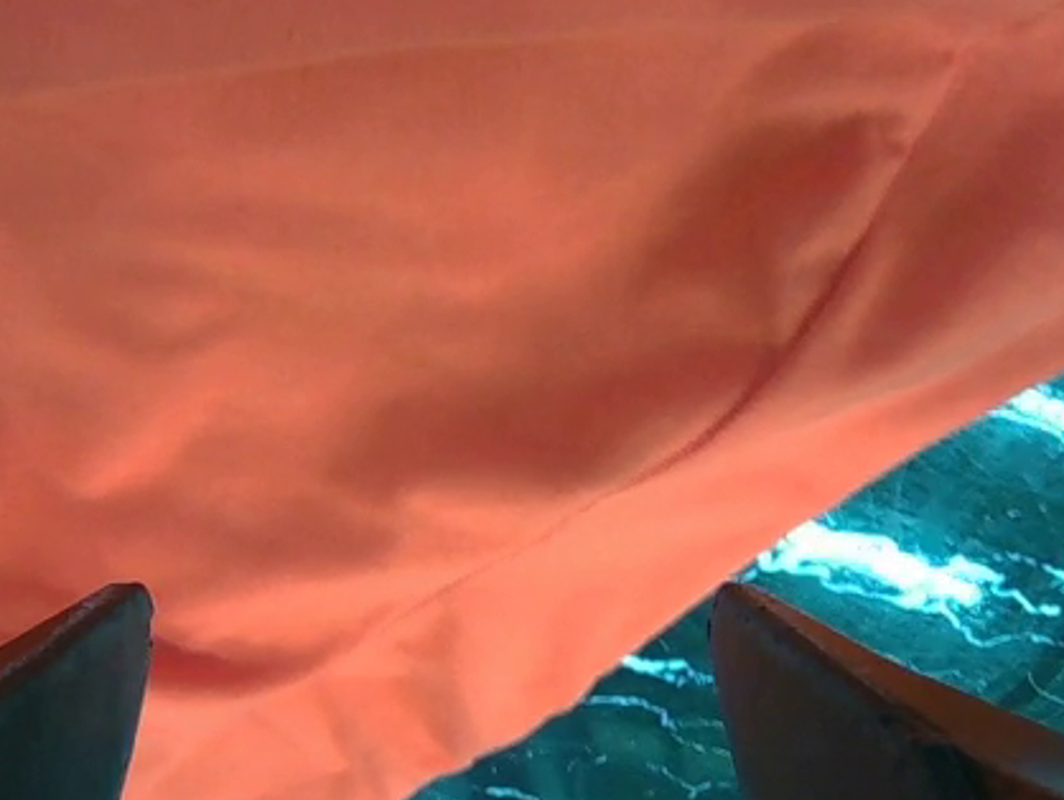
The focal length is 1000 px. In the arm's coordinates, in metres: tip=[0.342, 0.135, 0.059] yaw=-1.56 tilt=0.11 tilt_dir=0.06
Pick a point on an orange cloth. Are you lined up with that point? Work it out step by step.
Orange cloth: at (393, 261)
Spot straight below the gripper: (430, 444)
Offset right in the picture ≈ -0.006 m
Offset up in the picture ≈ 0.035 m
Picture right, in the arm's axes = (cos(yaw), sin(yaw)) = (cos(-1.56), sin(-1.56)) = (0.011, -1.000)
Picture up, in the arm's axes = (-sin(yaw), cos(yaw)) = (1.000, 0.011)
Move = offset right * picture right + offset up * picture up = -0.006 * (0.011, -1.000) + 0.035 * (1.000, 0.011) = (0.035, 0.006) m
Goal = tip + move = (0.342, 0.135) + (0.035, 0.006) = (0.377, 0.141) m
Distance to move = sqrt(0.035^2 + 0.006^2) = 0.036 m
Lined up (within 0.02 m)? 0.036 >= 0.02, so no
